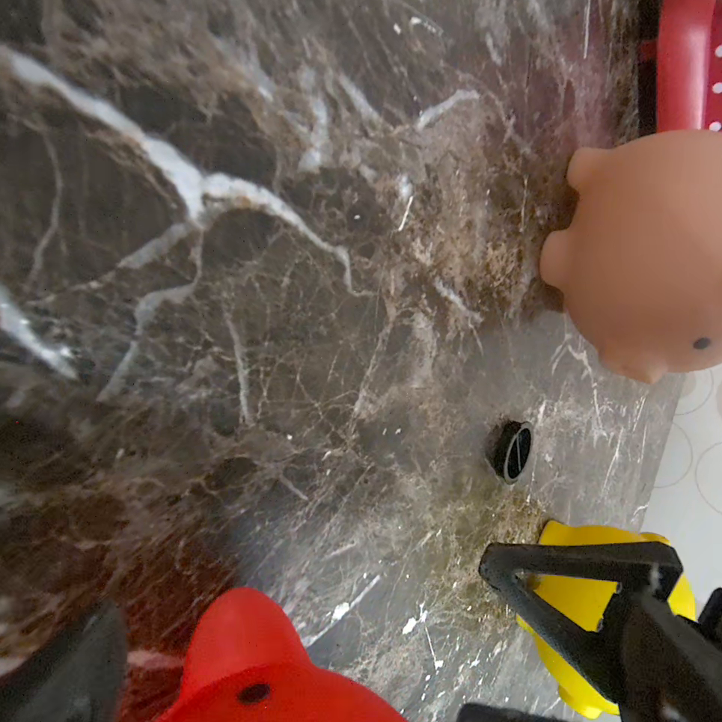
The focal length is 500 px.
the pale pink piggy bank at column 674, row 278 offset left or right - 5 inches right
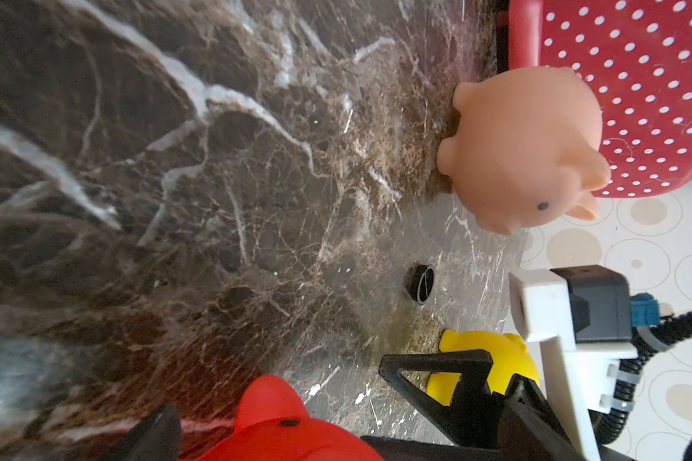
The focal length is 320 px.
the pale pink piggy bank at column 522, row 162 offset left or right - 5 inches right
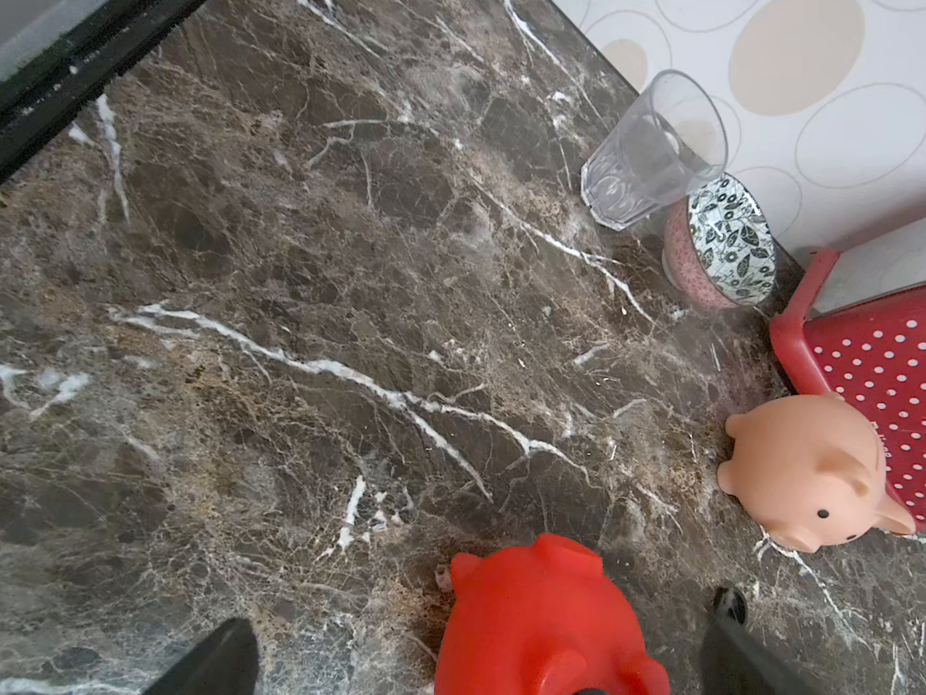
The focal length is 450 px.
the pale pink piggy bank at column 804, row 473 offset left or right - 10 inches right
